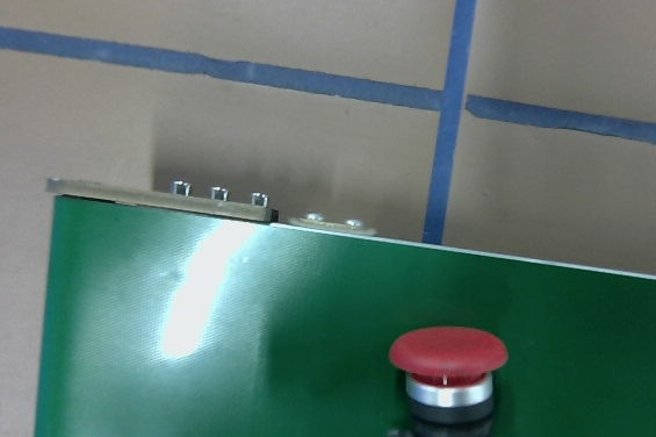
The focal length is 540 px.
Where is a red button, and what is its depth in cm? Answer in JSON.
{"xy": [437, 352], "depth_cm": 19.1}
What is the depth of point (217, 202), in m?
0.195
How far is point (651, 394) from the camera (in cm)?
21.1
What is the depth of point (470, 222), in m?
0.269
